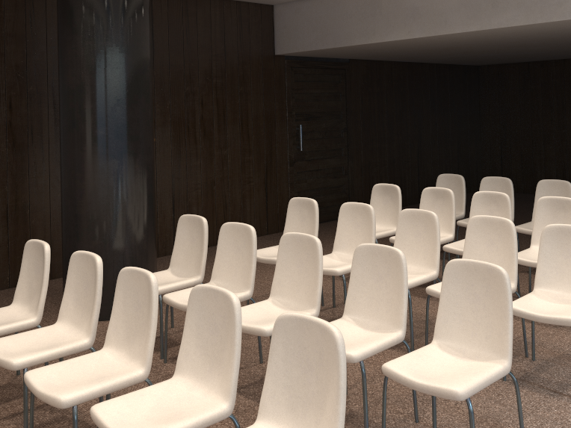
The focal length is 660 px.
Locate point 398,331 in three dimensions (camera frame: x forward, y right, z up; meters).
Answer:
(3.66, 0.61, -0.61)

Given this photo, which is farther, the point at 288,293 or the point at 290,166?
the point at 290,166

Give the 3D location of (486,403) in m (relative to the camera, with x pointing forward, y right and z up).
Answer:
(3.91, 1.13, -1.05)

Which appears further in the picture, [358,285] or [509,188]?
[509,188]

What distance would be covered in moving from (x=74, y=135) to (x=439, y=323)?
11.2 ft

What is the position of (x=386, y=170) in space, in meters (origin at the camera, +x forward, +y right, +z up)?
(10.77, 1.65, 0.71)

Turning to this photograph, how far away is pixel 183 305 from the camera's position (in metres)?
4.37

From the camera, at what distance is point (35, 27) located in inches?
259

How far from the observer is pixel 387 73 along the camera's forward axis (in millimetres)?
10606

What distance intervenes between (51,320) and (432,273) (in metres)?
3.13

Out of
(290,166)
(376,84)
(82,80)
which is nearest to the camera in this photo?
(82,80)

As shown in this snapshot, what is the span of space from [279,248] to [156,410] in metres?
1.63

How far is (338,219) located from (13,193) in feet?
11.0

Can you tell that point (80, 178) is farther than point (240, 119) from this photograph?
No

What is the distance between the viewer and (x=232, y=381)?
2882 millimetres

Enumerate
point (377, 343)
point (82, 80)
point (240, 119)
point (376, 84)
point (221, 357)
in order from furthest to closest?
point (376, 84), point (240, 119), point (82, 80), point (377, 343), point (221, 357)

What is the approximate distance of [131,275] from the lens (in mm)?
3481

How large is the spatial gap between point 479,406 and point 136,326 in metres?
1.94

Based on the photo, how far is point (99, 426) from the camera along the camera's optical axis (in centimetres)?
284

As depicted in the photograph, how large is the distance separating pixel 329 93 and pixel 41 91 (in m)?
4.44

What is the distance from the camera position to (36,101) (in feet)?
21.9

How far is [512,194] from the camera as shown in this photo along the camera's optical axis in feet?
22.8

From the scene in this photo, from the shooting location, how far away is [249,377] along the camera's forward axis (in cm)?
439
